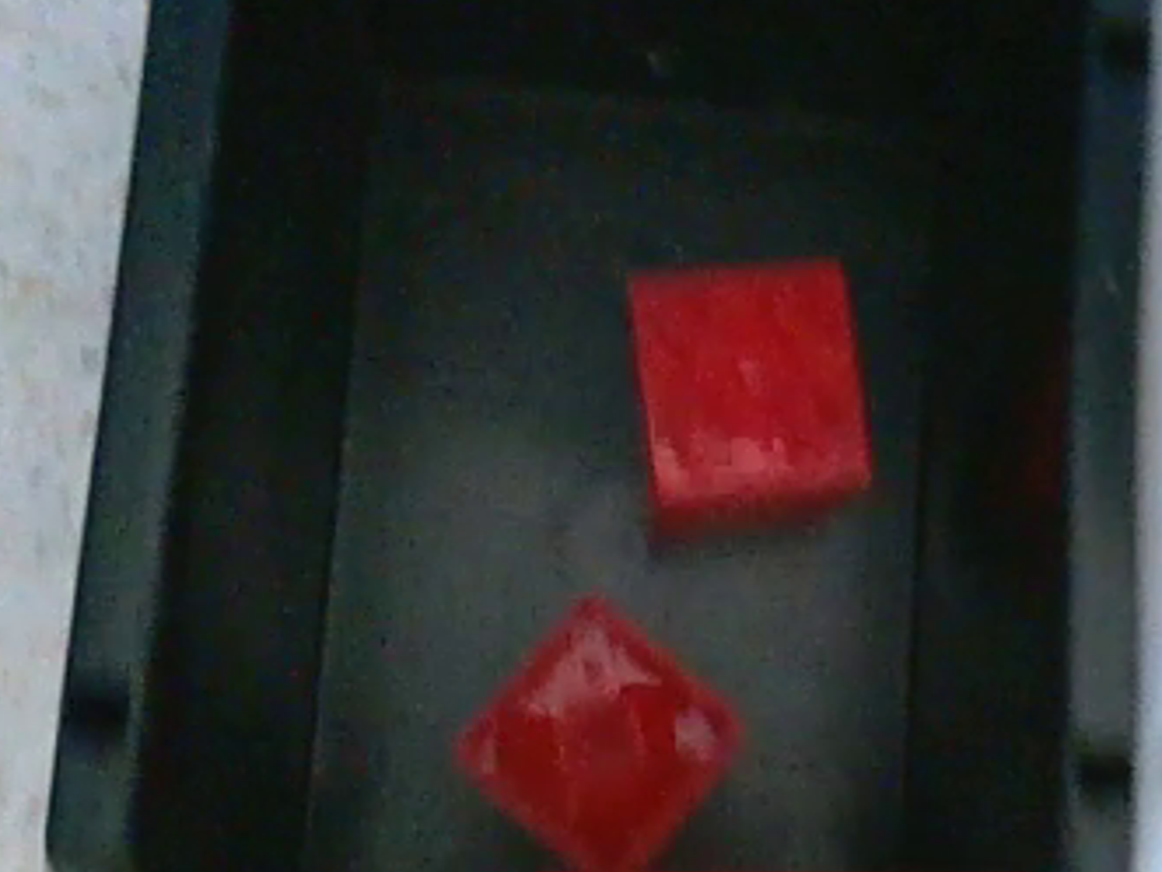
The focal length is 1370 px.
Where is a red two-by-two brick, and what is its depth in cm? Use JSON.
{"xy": [747, 365], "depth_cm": 19.6}
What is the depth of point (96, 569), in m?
0.148
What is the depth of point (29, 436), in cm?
22.4
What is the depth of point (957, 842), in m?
0.197
